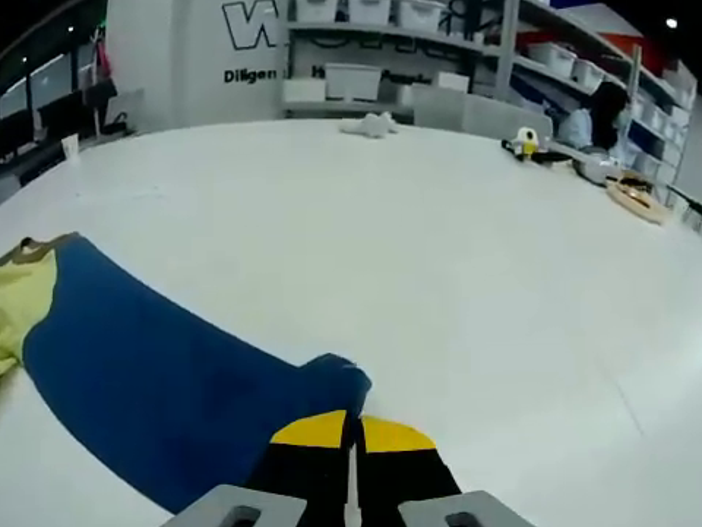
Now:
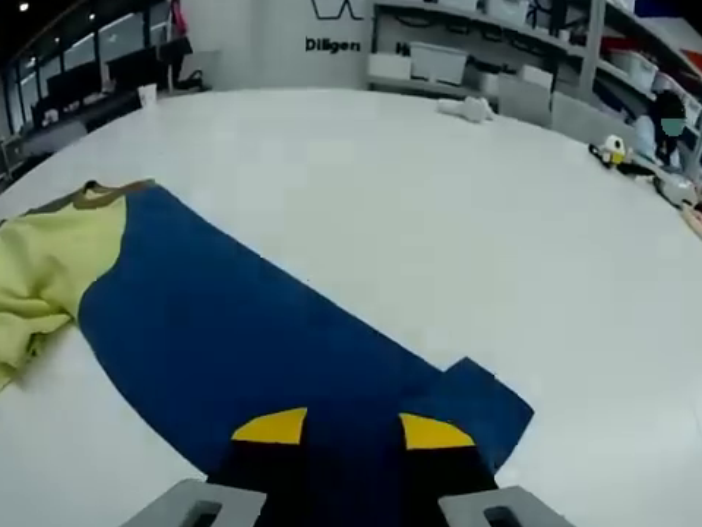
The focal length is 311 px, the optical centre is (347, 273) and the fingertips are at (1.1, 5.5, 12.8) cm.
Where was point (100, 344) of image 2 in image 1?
[43, 384]
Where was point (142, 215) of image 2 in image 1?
[69, 268]
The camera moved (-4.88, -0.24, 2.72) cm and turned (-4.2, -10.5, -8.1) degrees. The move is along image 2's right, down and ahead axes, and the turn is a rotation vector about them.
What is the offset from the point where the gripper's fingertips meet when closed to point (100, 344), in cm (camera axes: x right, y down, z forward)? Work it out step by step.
In image 1: (43, 384)
Lens distortion: too large to triangulate
Estimated depth ≈ 14.6 cm
Right of the camera ≈ -15.6 cm
Down from the camera ≈ 4.5 cm
Offset = (right, down, depth) − fingertips = (-15.6, 4.5, 14.6) − (1.1, 5.5, 12.8) = (-16.7, -1.0, 1.8) cm
Between the fingers? no
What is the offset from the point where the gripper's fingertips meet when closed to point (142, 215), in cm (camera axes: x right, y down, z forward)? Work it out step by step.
In image 1: (69, 268)
Lens distortion: too large to triangulate
Estimated depth ≈ 24.9 cm
Right of the camera ≈ -19.8 cm
Down from the camera ≈ -5.6 cm
Offset = (right, down, depth) − fingertips = (-19.8, -5.6, 24.9) − (1.1, 5.5, 12.8) = (-20.9, -11.1, 12.1) cm
Between the fingers? no
